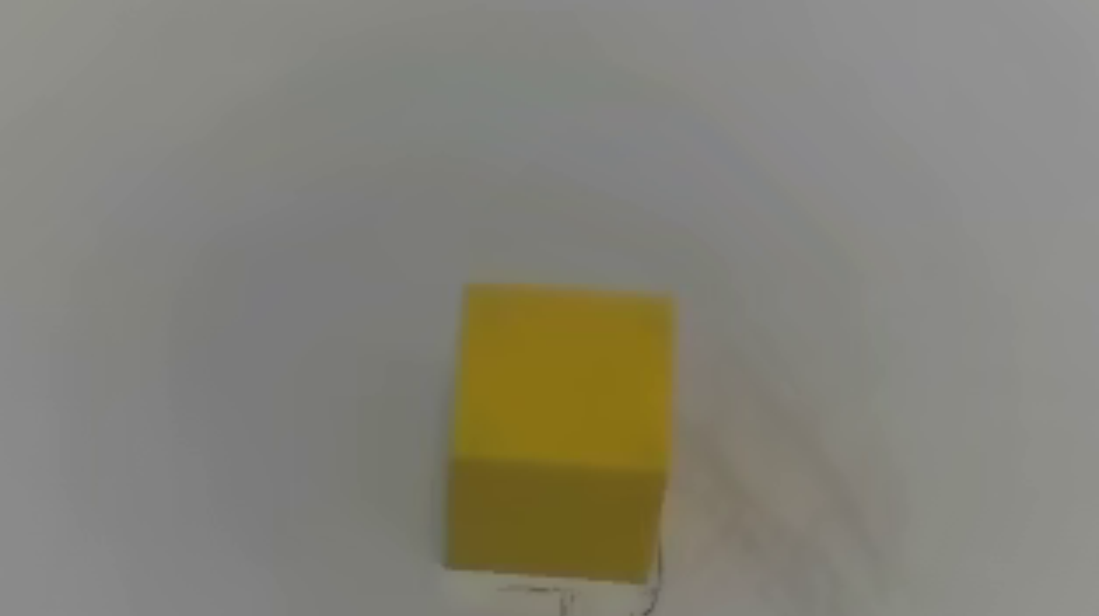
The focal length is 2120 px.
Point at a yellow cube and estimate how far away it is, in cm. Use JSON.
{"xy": [558, 467], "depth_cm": 32.8}
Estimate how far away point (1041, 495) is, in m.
0.371
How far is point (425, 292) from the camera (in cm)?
39.6
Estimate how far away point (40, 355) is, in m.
0.387
